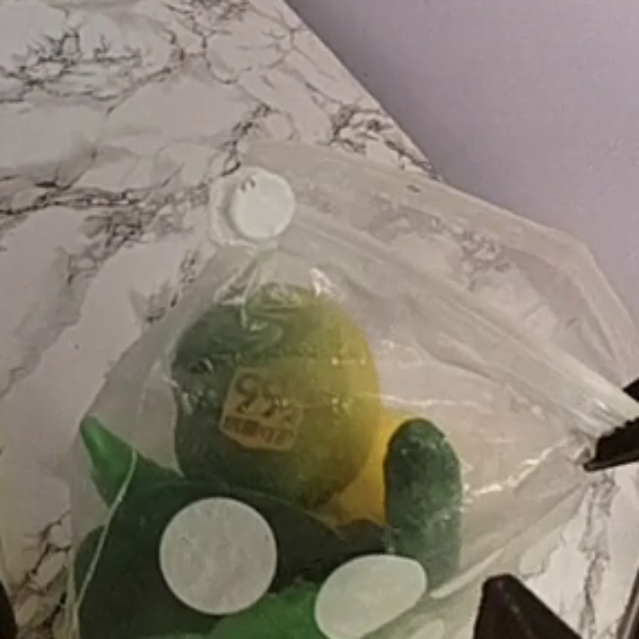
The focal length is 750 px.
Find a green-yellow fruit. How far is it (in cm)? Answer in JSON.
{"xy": [273, 368], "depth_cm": 17.2}
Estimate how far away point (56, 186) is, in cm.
45.5
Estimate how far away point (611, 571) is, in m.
0.517
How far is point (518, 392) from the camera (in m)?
0.165
